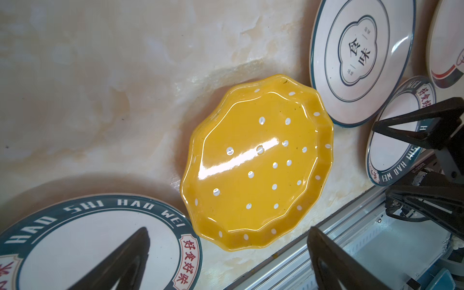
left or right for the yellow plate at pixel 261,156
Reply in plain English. Right.
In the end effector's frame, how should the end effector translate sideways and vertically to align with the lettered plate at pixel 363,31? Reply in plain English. Move 17.9 centimetres to the right and 11.3 centimetres up.
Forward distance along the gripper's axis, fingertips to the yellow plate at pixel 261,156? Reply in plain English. Still 10.8 centimetres.
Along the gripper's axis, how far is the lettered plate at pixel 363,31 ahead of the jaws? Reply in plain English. 18.5 centimetres along the approach axis.
